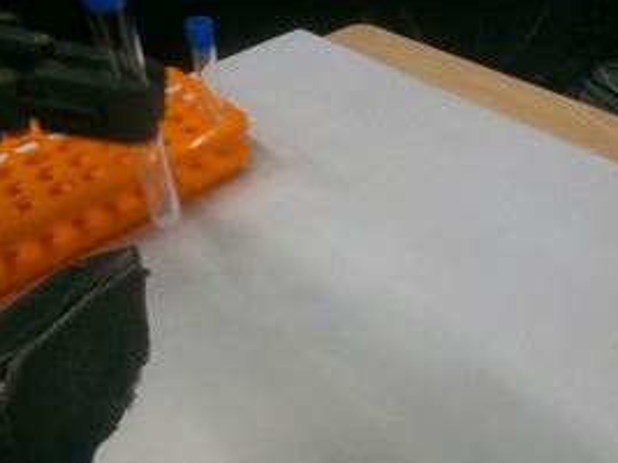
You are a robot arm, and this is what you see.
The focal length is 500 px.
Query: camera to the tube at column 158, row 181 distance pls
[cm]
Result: 21.6 cm.
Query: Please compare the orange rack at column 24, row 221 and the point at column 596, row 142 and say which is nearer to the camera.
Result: The orange rack at column 24, row 221 is closest.
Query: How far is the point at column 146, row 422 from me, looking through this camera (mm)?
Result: 254 mm from the camera.
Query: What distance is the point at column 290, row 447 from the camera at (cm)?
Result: I'd say 23.6 cm.
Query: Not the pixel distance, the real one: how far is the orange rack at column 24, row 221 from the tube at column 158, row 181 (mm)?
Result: They're about 136 mm apart.
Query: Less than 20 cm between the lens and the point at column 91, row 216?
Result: Nope.
